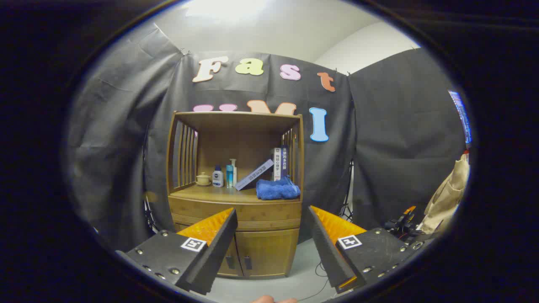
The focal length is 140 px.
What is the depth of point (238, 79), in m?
0.890
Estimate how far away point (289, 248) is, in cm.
51.1
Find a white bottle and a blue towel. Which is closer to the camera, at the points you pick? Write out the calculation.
White bottle: pixel (217, 178), depth: about 72.4 cm
Blue towel: pixel (272, 190), depth: about 51.2 cm
Compare the depths: 51.2 < 72.4
Closer to the camera: blue towel
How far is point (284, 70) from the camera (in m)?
0.973
